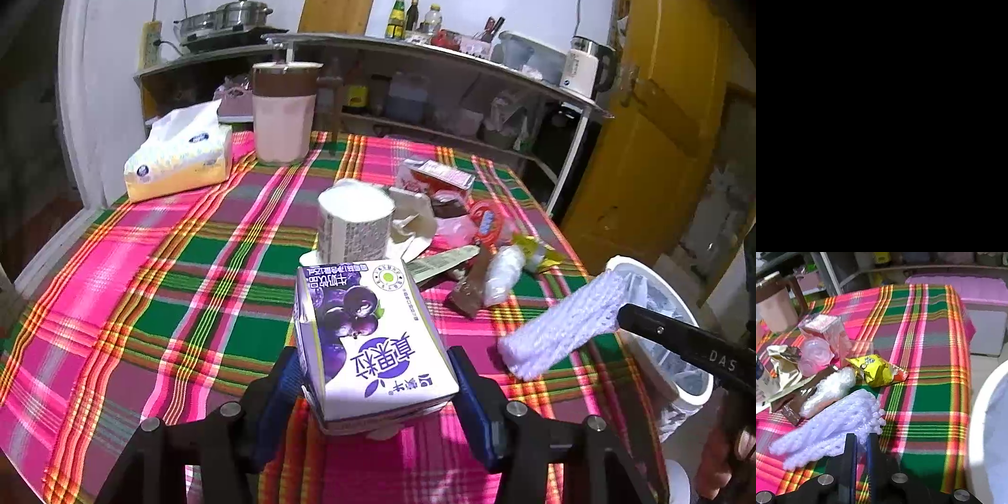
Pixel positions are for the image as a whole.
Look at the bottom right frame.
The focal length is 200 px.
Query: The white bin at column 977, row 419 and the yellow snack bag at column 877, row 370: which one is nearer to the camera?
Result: white bin
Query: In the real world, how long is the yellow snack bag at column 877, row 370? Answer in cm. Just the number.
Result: 5.7
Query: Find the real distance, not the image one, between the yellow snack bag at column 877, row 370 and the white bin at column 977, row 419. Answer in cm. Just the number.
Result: 10.5
